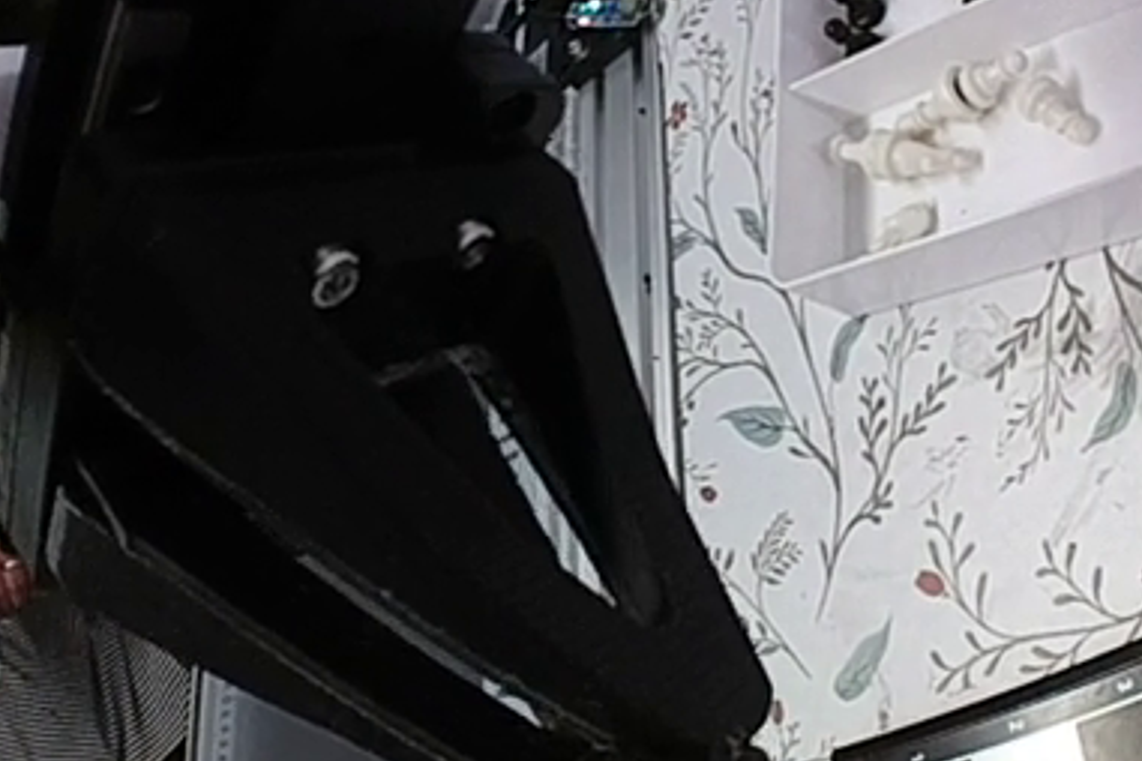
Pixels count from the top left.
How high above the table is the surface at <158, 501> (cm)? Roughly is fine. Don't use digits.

twenty-three centimetres

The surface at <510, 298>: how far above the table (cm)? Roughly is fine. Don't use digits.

twenty centimetres

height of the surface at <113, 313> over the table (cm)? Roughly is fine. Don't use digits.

twenty-four centimetres

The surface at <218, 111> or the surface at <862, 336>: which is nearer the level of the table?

the surface at <862, 336>

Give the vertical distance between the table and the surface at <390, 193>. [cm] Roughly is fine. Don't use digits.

twenty-two centimetres

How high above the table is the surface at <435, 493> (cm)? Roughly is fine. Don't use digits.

twenty-one centimetres

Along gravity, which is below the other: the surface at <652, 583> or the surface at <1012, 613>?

the surface at <1012, 613>

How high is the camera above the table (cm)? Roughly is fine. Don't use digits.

twenty-six centimetres

